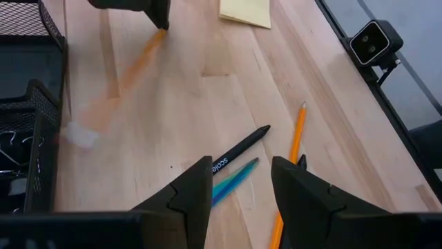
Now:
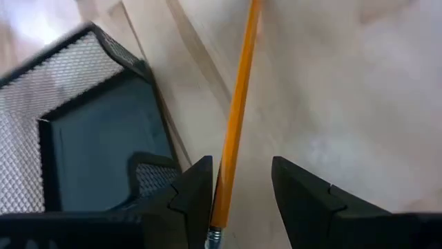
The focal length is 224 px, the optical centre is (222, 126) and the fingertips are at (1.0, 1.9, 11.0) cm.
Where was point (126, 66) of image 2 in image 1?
[52, 34]
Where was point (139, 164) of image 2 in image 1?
[34, 88]
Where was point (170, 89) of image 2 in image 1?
[76, 63]
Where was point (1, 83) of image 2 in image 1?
out of view
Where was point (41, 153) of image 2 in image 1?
out of view
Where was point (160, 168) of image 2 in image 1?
[47, 99]
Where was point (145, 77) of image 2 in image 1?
[61, 47]
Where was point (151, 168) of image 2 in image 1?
[41, 95]
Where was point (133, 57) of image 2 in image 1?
[58, 31]
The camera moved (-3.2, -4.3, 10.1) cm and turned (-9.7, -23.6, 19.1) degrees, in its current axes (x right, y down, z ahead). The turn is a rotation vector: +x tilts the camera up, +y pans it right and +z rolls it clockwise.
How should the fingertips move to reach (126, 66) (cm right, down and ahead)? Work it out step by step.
Same point in image 1: (52, 34)
Lens distortion: small
Corrected for the turn = (52, 34) rotated by (9.7, 23.6, -19.1) degrees = (139, 51)
Shift in y = 51 − 66 = -15 px
Pixels from centre = 51 − 126 = -75 px
Depth = (focal length × move down − pixels from centre × move ahead) ÷ shift = (224 × (-4.3) − (-75) × 10.1) ÷ (-15) = (-963.2 − (-757.5)) ÷ (-15) = -205.7 ÷ (-15) = 13.7 cm
Right of the camera = (x − centre x) × depth ÷ focal length = (126 − 222) × 13.7 ÷ 224 = -5.9 cm
Down from the camera = (y − centre y) × depth ÷ focal length = (66 − 126) × 13.7 ÷ 224 = -3.7 cm
Offset = (right, down, depth) − fingertips = (-5.9, -3.7, 13.7) − (1.0, 1.9, 11.0) = (-6.9, -5.6, 2.7) cm
Would closing now pinch that exact spot? no
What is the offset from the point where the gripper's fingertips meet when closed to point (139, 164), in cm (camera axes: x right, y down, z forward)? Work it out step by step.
Same point in image 1: (34, 88)
Lens distortion: small
Corrected for the turn = (34, 88) rotated by (9.7, 23.6, -19.1) degrees = (146, 99)
Shift in y = 99 − 164 = -65 px
Pixels from centre = 99 − 126 = -27 px
Depth = (focal length × move down − pixels from centre × move ahead) ÷ shift = (224 × (-4.3) − (-27) × 10.1) ÷ (-65) = (-963.2 − (-272.7)) ÷ (-65) = -690.5 ÷ (-65) = 10.6 cm
Right of the camera = (x − centre x) × depth ÷ focal length = (139 − 222) × 10.6 ÷ 224 = -3.9 cm
Down from the camera = (y − centre y) × depth ÷ focal length = (164 − 126) × 10.6 ÷ 224 = 1.8 cm
Offset = (right, down, depth) − fingertips = (-3.9, 1.8, 10.6) − (1.0, 1.9, 11.0) = (-4.9, -0.1, -0.4) cm
Would closing now pinch that exact spot? maybe
